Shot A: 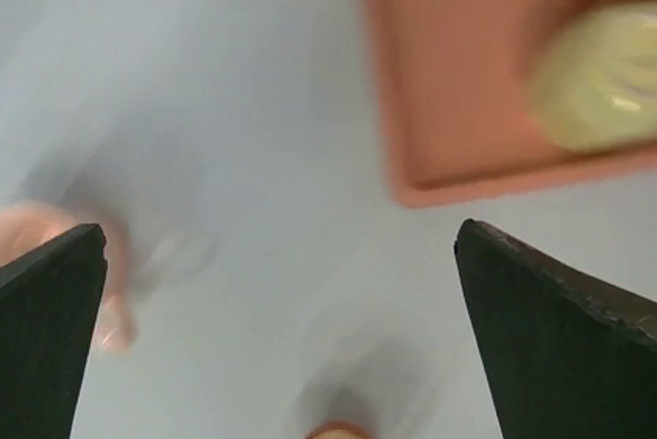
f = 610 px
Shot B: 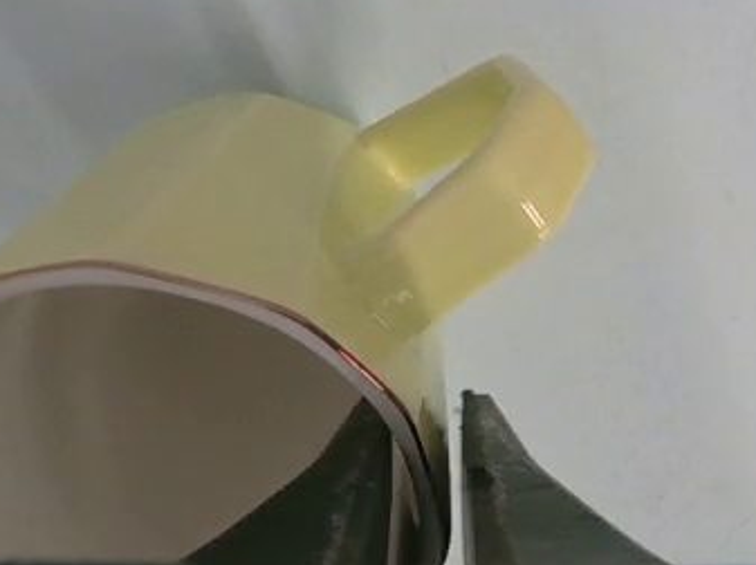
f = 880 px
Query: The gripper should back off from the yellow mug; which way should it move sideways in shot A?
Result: left
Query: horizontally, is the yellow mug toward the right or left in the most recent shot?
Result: left
